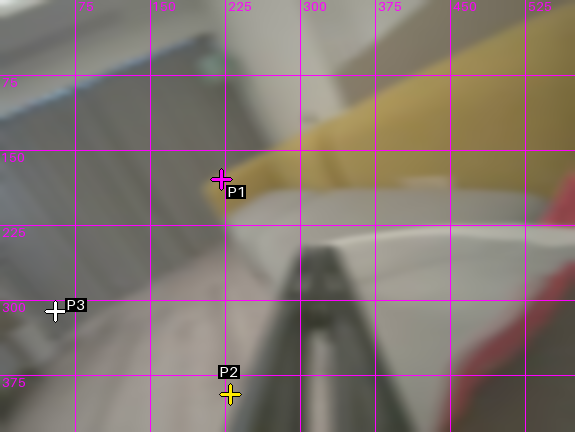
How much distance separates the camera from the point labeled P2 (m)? ~1.02 m
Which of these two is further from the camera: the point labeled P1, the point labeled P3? The point labeled P3
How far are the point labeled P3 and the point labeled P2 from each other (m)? ~3.12 m
